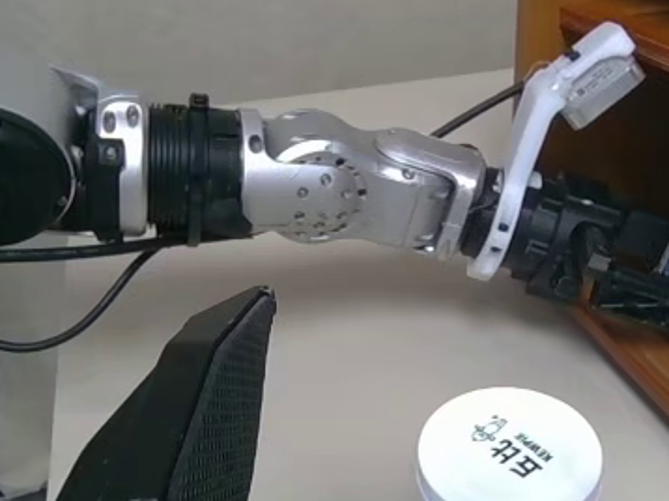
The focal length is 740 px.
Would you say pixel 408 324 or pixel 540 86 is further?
pixel 408 324

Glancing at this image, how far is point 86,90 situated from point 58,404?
6.52 inches

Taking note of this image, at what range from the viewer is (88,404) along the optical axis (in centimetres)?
38.4

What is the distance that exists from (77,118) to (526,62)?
0.706 ft

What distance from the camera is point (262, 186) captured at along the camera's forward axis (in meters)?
0.318

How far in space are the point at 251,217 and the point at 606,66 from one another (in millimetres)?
166

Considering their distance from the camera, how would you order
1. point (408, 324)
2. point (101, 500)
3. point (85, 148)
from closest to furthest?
point (101, 500), point (85, 148), point (408, 324)

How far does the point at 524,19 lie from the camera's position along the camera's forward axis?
1.203ft

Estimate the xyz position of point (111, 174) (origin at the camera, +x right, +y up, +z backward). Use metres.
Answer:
(-0.086, 0.030, -0.303)

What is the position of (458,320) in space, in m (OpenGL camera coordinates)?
(0.072, -0.040, -0.420)

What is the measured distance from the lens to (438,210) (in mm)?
337

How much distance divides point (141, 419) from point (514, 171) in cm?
27.0

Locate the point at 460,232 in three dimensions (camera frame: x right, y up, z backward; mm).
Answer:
(58, 8, -336)

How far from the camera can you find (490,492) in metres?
0.192

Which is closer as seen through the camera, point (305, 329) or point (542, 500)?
point (542, 500)

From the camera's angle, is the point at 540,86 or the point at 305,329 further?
the point at 305,329

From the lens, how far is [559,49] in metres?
0.370

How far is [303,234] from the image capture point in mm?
343

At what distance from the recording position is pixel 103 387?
39.4 centimetres

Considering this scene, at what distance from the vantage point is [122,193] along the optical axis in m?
0.307

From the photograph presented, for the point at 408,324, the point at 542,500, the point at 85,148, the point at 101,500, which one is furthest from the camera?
the point at 408,324

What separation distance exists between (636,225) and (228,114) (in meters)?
0.193
